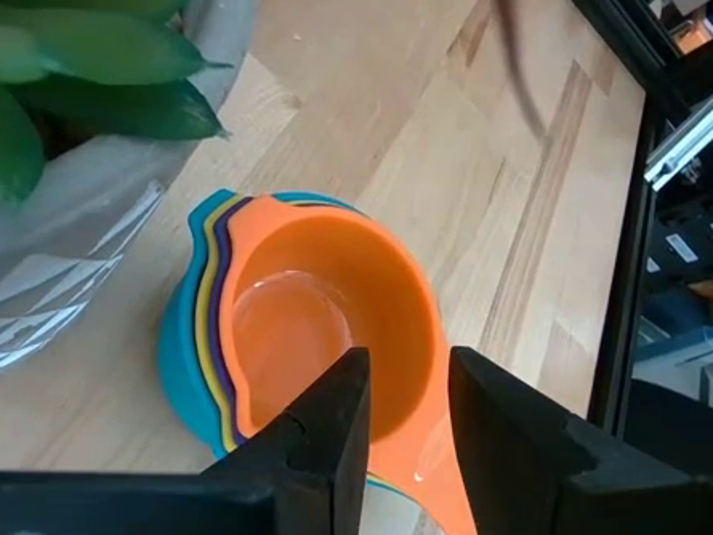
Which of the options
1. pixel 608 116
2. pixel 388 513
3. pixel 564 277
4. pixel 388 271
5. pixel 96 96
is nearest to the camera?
pixel 96 96

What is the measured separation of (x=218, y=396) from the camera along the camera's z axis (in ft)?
0.44

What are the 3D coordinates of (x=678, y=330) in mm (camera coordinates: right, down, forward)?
(607, 119, 965)

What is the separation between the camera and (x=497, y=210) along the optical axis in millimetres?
311

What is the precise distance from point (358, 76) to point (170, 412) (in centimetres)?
19.3

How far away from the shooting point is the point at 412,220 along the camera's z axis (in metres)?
0.27

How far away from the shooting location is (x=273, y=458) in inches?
2.38

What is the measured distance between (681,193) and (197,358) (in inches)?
22.28

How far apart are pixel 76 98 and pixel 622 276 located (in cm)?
38.5

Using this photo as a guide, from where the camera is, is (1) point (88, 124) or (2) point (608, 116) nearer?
(1) point (88, 124)

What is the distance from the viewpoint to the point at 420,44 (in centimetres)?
31.6

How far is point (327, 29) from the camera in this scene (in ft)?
0.91

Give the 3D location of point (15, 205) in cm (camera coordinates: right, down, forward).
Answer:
(-3.4, -0.6, 5.2)

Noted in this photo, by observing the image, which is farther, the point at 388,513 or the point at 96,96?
the point at 388,513

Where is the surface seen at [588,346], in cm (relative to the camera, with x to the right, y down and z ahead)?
(14.7, 5.0, 32.6)

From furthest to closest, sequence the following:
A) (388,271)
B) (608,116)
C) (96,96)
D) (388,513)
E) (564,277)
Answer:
(608,116) > (564,277) > (388,513) > (388,271) > (96,96)

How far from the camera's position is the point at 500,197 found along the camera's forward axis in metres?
0.32

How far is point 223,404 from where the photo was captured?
0.441 ft

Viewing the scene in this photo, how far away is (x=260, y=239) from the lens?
0.15 m

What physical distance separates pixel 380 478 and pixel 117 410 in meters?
0.09

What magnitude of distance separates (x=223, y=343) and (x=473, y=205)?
0.20 m

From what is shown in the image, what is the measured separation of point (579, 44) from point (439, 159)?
0.24 metres
